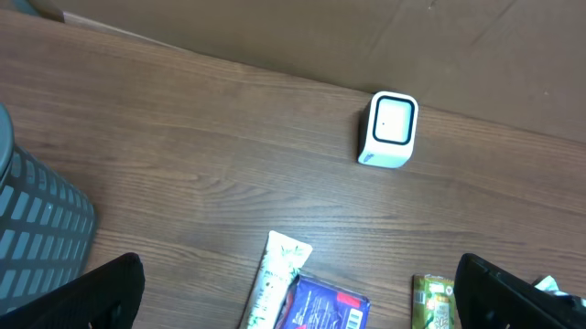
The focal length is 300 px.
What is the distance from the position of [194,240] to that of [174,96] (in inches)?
11.15

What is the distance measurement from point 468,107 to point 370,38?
11.16 inches

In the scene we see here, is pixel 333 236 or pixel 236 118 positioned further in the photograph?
pixel 236 118

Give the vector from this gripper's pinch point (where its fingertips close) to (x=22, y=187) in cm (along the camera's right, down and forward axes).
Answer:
(-25.9, -1.2, 18.5)

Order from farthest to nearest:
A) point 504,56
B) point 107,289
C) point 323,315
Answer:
point 504,56 → point 323,315 → point 107,289

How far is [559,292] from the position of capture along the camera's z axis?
1.804 feet

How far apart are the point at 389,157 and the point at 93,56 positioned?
61.2cm

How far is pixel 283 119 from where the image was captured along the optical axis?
1.955ft

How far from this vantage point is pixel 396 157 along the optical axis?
1.788 feet

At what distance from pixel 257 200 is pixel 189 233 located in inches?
4.99

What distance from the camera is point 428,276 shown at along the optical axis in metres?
0.526

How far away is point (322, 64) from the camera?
0.596 meters

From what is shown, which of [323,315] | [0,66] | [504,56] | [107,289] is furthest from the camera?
[0,66]

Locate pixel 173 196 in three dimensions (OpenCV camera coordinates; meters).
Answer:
(-0.212, 0.054, 0.518)

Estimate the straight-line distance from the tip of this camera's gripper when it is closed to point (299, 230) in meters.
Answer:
0.440

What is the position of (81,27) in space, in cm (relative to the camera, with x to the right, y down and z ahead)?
(-43.7, -28.3, 60.3)

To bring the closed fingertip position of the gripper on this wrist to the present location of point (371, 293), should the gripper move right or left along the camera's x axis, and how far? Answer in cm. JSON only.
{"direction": "right", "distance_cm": 13.2}

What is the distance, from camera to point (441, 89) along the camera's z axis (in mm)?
596

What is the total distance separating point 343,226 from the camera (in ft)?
1.775

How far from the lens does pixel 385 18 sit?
0.471 meters

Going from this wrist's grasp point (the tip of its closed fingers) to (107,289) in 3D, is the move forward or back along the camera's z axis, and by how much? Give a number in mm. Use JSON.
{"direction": "back", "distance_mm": 17}

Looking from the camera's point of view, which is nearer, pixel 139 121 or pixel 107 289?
pixel 107 289

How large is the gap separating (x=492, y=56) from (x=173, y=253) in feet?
2.061

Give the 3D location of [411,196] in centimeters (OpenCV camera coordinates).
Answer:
(22.7, 6.0, 57.8)

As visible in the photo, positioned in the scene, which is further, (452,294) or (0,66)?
(0,66)

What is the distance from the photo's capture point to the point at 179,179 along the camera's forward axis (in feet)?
1.736

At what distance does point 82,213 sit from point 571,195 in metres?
0.914
